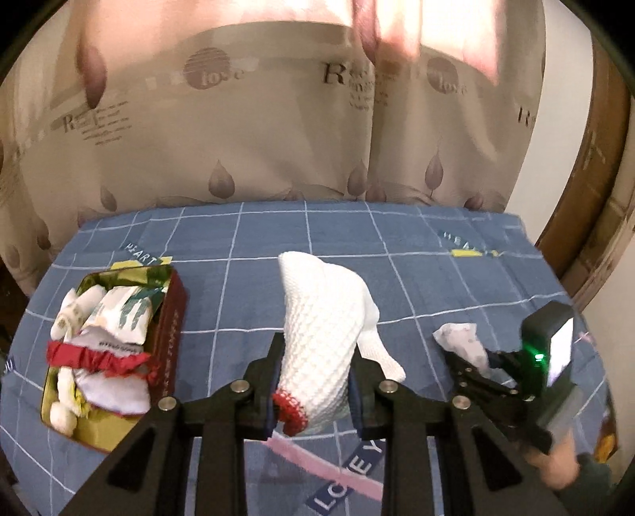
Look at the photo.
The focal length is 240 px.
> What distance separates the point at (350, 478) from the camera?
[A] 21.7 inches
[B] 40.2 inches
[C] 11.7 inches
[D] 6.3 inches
D
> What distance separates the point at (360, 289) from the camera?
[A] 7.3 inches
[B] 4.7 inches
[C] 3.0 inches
B
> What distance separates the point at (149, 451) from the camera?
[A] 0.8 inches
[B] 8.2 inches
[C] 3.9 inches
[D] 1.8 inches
D
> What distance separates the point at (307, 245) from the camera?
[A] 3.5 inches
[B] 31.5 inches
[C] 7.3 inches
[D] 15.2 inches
D
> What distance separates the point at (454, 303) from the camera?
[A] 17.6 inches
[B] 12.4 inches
B
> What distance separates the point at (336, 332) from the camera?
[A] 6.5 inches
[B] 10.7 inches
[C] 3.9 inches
C
